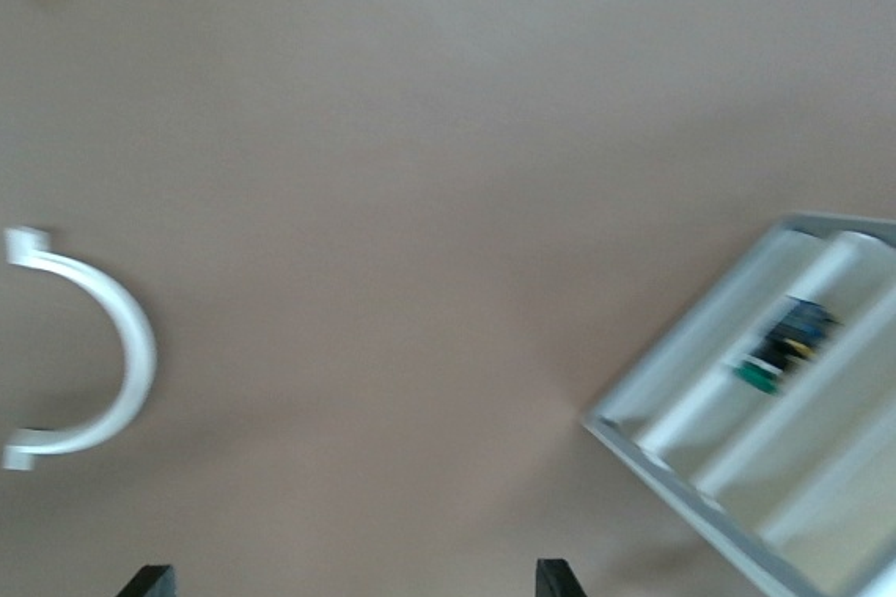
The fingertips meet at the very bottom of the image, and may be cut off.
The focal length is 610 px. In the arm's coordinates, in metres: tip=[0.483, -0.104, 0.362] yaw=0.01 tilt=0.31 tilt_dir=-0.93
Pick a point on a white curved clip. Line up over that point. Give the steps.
White curved clip: pixel (27, 244)
Spot straight below the gripper: (301, 279)
Offset right in the picture: about -0.198 m
Offset up in the picture: about 0.042 m
Picture right, in the arm's axes = (cos(yaw), sin(yaw)) = (cos(0.01), sin(0.01)) = (1.000, 0.010)
Picture up, in the arm's axes = (-sin(yaw), cos(yaw)) = (-0.010, 1.000)
Move = offset right * picture right + offset up * picture up = -0.198 * (1.000, 0.010) + 0.042 * (-0.010, 1.000) = (-0.198, 0.040) m
Target = tip + move = (0.483, -0.104) + (-0.198, 0.040) = (0.285, -0.064) m
Length of the move = sqrt((-0.198)^2 + 0.040^2) = 0.202 m
Lined up before the move (within 0.02 m)? 0.202 >= 0.02, so no
